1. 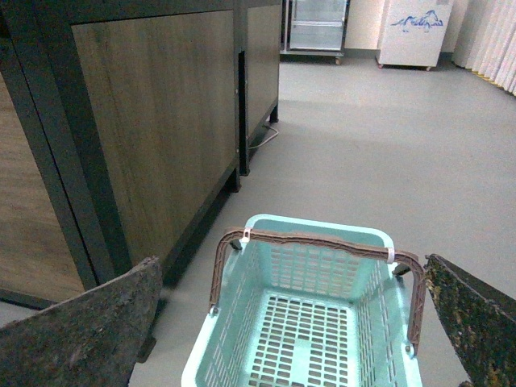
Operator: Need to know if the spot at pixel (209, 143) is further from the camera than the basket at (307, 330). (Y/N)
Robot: Y
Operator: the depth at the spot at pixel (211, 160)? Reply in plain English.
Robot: The spot at pixel (211, 160) sits 35.0 in from the camera.
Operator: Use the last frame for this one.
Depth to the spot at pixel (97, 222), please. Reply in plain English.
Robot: The spot at pixel (97, 222) has a depth from the camera of 18.1 in.
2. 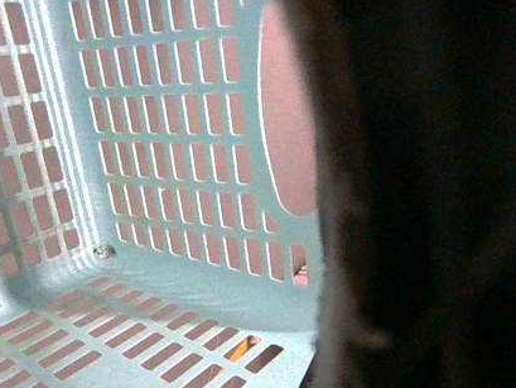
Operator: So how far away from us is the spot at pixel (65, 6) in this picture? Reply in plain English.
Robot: The spot at pixel (65, 6) appears at a camera distance of 12.4 in.
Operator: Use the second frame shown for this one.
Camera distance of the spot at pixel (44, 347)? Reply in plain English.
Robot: The spot at pixel (44, 347) appears at a camera distance of 11.4 in.
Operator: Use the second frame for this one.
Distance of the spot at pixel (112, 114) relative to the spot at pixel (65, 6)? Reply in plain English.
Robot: The spot at pixel (65, 6) and the spot at pixel (112, 114) sit about 2.6 in from each other.
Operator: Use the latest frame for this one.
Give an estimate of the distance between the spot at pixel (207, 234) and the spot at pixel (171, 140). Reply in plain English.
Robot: The real-world distance between the spot at pixel (207, 234) and the spot at pixel (171, 140) is approximately 2.4 in.
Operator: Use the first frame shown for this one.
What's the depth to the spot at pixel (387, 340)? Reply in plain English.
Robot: Seen from the camera, the spot at pixel (387, 340) lies at a depth of 19.1 in.
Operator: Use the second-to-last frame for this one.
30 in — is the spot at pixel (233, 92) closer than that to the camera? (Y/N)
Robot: N
